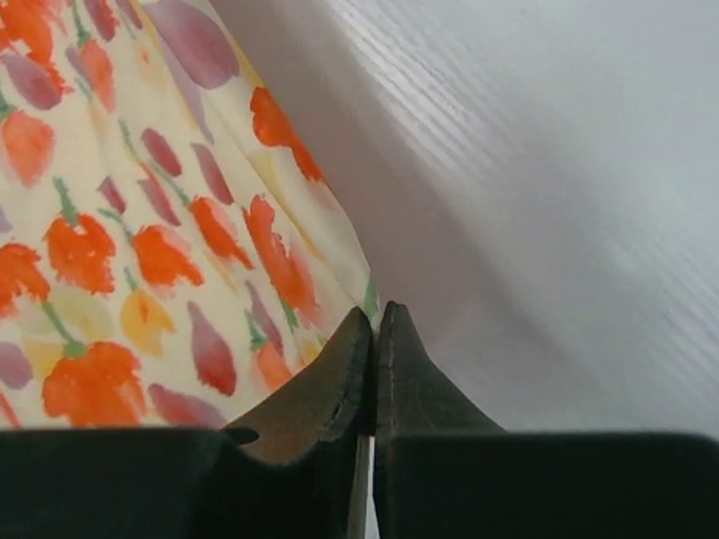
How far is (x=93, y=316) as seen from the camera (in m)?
0.249

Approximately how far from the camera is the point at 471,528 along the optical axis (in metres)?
0.031

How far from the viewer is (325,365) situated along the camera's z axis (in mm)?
104

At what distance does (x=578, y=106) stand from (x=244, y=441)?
0.169 m

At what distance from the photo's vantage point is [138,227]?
9.24 inches

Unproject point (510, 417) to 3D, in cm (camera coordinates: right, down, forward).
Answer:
(5.4, 5.2, 21.7)

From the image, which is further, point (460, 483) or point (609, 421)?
point (609, 421)

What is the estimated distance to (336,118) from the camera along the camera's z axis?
0.226m

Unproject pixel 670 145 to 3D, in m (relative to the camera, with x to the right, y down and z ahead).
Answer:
(0.100, -0.040, 0.189)

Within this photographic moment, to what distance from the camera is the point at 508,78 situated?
20.4cm

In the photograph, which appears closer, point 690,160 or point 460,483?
point 460,483

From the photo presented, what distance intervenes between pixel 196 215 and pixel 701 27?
18.0cm

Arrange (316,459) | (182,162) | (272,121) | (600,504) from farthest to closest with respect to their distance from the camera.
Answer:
(182,162) → (272,121) → (316,459) → (600,504)

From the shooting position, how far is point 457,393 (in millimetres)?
91

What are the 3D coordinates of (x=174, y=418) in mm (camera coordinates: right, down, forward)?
(-69, 56, 239)

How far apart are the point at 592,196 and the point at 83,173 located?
18.9 cm

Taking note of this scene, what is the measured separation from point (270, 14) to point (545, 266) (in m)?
0.138

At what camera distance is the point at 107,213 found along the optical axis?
0.786ft

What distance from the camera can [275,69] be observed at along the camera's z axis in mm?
232

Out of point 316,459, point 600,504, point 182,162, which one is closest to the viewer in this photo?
point 600,504

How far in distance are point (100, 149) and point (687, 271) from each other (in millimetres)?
214

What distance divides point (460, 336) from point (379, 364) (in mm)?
119
